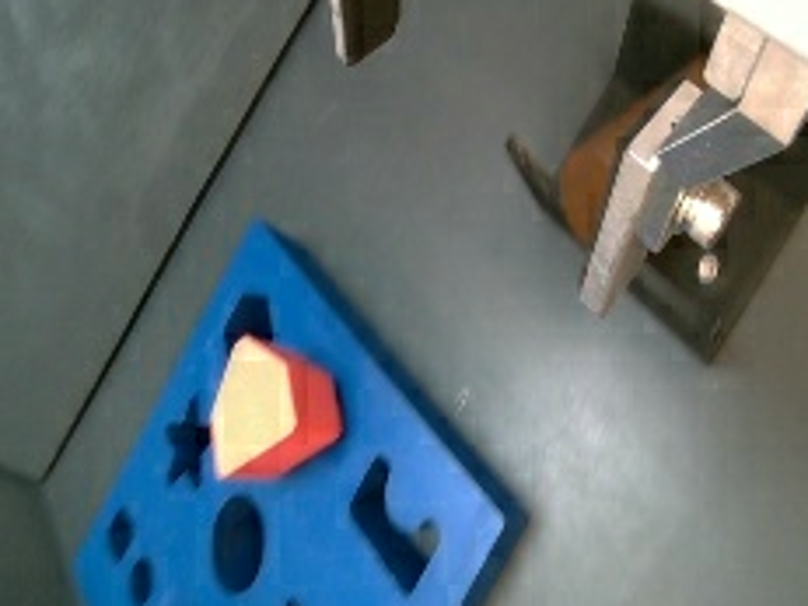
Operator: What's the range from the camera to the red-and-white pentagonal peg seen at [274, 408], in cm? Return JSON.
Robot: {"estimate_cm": 27.8}
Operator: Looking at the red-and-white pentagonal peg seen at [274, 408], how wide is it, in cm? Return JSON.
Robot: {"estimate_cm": 6.5}
